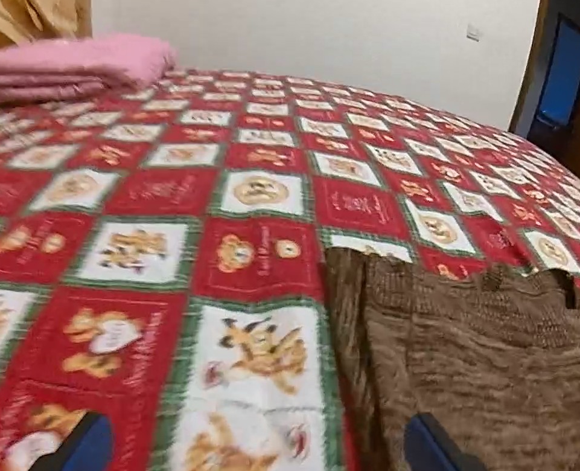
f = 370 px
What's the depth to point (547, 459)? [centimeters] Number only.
15.2
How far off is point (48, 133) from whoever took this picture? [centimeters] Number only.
48.1
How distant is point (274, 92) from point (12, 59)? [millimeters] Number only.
652
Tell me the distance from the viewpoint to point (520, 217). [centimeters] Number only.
45.9
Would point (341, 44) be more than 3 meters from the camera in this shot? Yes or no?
No
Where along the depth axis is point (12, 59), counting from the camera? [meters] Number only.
0.635
